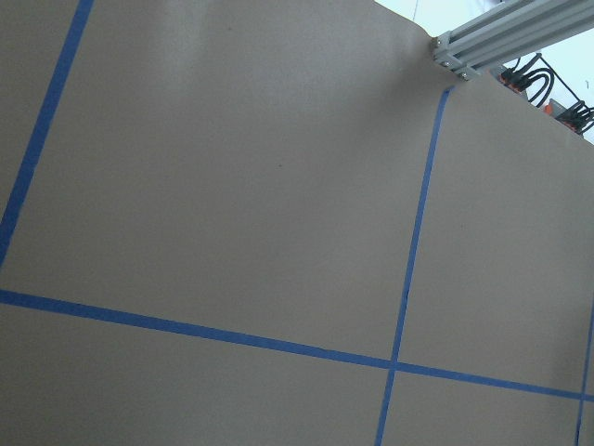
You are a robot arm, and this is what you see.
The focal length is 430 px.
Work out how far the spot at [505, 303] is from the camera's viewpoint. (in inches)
23.2 in

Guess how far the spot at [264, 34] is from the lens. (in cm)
43.2 cm

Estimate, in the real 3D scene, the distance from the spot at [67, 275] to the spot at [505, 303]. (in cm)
53.2 cm

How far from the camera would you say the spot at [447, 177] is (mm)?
545 mm

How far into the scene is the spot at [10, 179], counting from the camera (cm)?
32.8 cm

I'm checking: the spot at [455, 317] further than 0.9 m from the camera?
no

